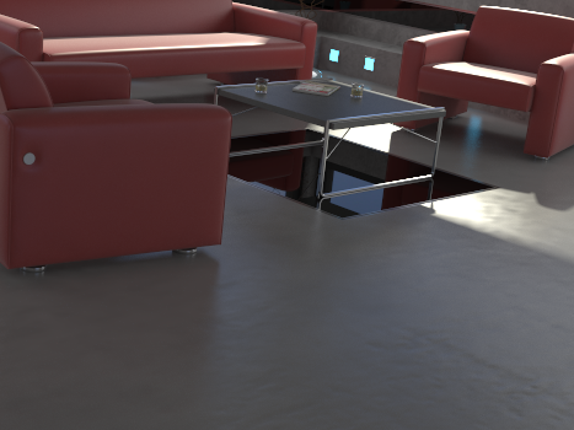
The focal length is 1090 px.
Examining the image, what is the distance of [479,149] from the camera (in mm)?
7628

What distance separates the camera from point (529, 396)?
12.7ft

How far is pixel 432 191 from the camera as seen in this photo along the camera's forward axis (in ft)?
21.1

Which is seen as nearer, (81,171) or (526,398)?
(526,398)

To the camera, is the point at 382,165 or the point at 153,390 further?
the point at 382,165

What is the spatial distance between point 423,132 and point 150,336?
14.4ft

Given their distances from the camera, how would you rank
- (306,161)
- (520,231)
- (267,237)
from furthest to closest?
(306,161), (520,231), (267,237)

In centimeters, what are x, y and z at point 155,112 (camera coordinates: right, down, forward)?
(-55, -43, 458)

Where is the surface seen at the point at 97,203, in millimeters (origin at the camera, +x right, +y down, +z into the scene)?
(-787, -48, 4510)

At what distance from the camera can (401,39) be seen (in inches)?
396

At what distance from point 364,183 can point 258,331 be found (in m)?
2.42

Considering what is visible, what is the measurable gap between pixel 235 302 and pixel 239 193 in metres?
1.61

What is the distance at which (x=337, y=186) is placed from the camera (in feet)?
20.7

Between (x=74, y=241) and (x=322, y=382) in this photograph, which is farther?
(x=74, y=241)

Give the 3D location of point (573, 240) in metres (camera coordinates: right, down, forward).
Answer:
(1.50, 0.13, 5.75)

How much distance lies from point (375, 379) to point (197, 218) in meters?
1.32

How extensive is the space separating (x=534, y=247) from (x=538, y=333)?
1183 mm

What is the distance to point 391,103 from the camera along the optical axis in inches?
261

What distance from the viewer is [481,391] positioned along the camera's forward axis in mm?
3854

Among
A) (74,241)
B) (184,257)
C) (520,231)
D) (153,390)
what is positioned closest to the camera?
(153,390)

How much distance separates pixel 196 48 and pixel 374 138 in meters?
1.38

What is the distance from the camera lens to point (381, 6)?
10165mm

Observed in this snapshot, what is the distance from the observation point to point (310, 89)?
6755 mm
